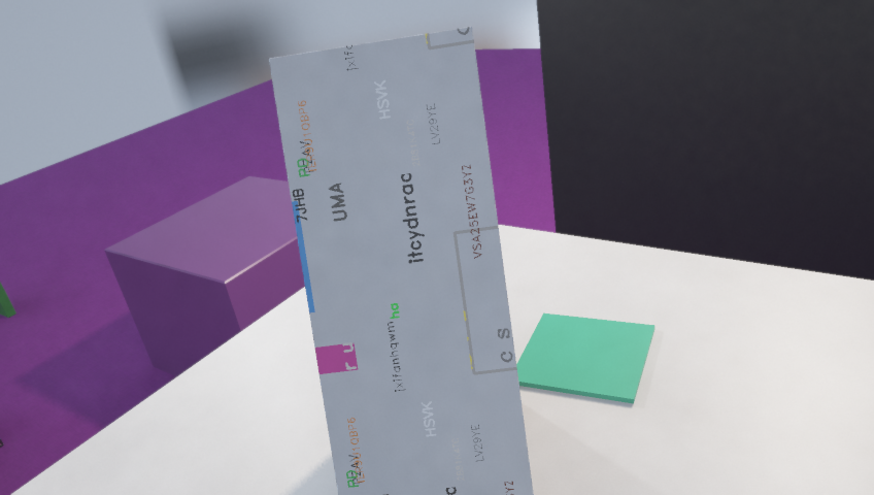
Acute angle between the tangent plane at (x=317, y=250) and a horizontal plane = 68°
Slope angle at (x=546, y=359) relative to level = 0°
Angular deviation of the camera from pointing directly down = 63°
